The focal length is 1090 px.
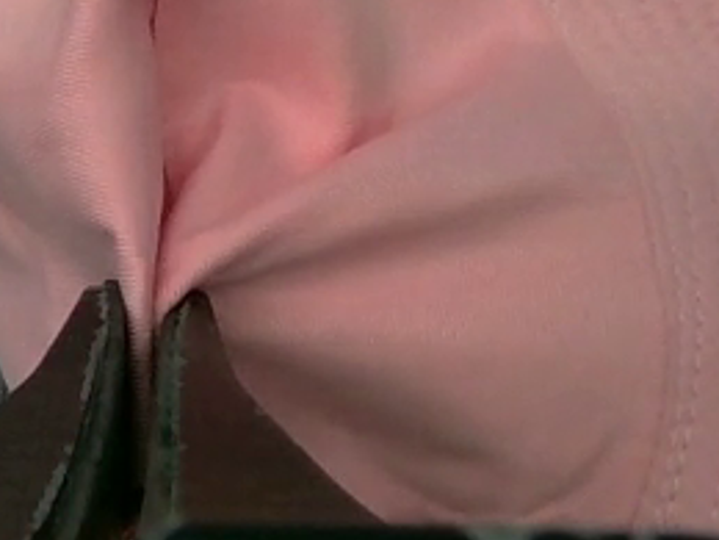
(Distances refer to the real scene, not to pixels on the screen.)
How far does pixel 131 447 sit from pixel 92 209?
5.2 centimetres

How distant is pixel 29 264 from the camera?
5.72 inches

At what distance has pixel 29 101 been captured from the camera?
0.138 meters

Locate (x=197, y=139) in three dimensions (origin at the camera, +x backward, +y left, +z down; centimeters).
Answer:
(-15.2, 2.3, -1.8)

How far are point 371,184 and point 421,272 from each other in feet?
0.049

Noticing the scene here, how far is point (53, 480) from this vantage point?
0.266 ft

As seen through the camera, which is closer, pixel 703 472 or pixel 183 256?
pixel 183 256

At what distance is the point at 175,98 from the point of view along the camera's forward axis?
15.1 cm

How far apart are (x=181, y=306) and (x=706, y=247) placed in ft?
0.308

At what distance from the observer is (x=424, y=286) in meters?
0.160

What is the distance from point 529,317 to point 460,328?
12mm

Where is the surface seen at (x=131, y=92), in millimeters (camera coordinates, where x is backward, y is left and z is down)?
(-138, 30, -23)

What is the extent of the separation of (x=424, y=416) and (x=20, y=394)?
7.4cm

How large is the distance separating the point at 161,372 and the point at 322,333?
46mm

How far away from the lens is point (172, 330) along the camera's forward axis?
4.81 inches

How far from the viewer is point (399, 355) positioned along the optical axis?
15.7 cm

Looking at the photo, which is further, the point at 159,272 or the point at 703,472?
the point at 703,472

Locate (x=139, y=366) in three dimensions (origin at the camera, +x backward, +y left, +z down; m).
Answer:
(-0.117, 0.024, 0.010)

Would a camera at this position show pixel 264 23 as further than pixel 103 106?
Yes

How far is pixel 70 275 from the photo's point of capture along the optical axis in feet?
0.462

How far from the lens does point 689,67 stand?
199mm
